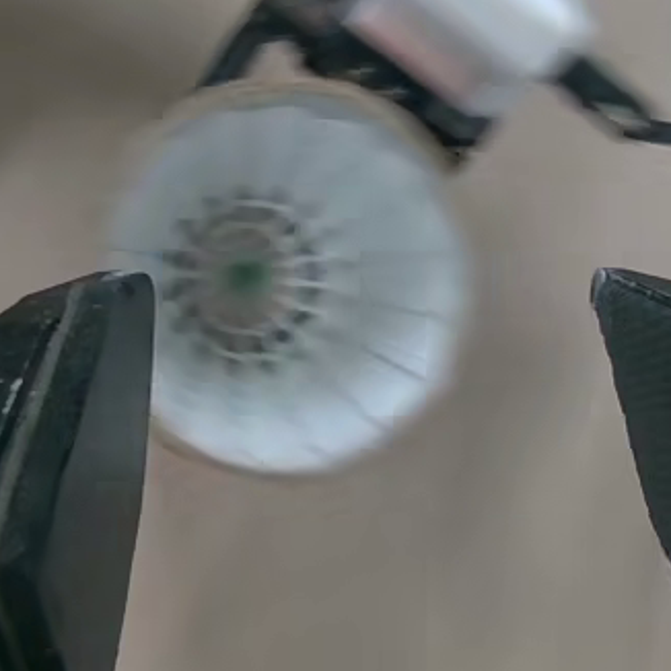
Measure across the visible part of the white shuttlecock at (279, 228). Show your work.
True size ~ 7.1 cm
Edges: (243, 85), (340, 464)
Apparent size = sqrt((340 - 243)**2 + (464 - 85)**2) = 391 px
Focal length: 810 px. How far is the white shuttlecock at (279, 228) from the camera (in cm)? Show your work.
Depth = focal length * true size / apparent size = 810 * 7.1 / 391 = 14.7 cm
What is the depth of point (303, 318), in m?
0.161
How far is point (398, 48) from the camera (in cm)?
17.3
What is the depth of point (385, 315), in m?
0.155
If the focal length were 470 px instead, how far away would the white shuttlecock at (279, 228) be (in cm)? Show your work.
Depth = focal length * true size / apparent size = 470 * 7.1 / 391 = 8.5 cm
